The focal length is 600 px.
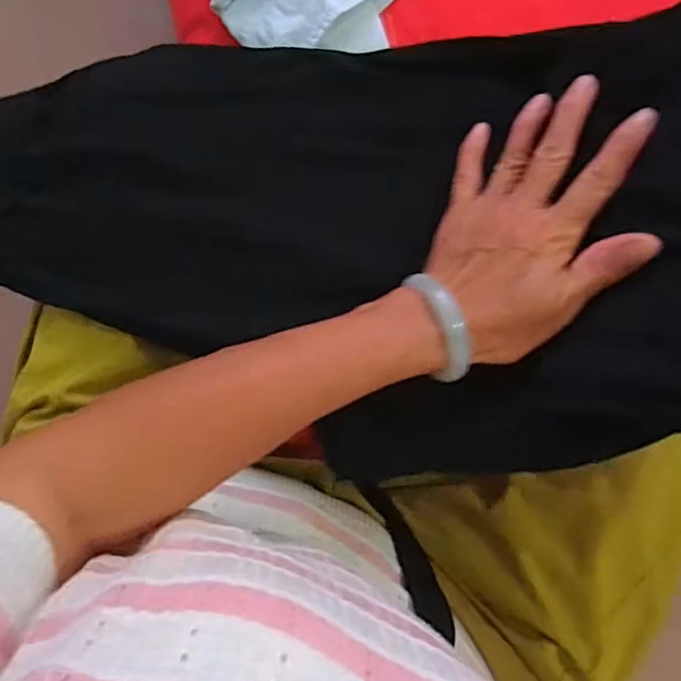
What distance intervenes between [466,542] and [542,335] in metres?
0.217

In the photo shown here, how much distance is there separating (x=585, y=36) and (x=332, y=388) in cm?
25.1

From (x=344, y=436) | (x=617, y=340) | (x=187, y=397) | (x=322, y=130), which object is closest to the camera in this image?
(x=187, y=397)

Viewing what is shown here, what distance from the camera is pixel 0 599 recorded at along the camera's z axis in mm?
227

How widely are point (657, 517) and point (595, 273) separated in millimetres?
238

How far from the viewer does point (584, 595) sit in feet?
1.575

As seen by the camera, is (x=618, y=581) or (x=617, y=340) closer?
(x=617, y=340)

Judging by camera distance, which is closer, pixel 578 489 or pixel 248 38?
pixel 248 38

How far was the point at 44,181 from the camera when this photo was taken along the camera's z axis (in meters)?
0.421

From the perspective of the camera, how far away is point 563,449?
0.362 m

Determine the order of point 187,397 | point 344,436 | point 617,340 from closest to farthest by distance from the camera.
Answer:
point 187,397
point 617,340
point 344,436

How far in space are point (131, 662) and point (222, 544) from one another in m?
0.080

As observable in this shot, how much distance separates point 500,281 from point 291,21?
0.256 meters

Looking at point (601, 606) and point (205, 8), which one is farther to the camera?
point (601, 606)

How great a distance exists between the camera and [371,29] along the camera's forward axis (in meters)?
0.446

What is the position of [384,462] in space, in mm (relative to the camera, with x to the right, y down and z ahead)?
(24, 71, 400)

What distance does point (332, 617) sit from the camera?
259 mm

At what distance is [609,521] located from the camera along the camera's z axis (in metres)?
0.486

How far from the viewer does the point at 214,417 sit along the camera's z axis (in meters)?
0.313

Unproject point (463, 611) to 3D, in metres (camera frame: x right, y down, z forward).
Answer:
(0.082, 0.184, 0.480)

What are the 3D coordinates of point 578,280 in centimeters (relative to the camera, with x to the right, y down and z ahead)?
(12.4, -3.6, 33.5)

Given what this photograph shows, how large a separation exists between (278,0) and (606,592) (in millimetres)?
489

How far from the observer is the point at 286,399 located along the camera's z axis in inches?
12.90
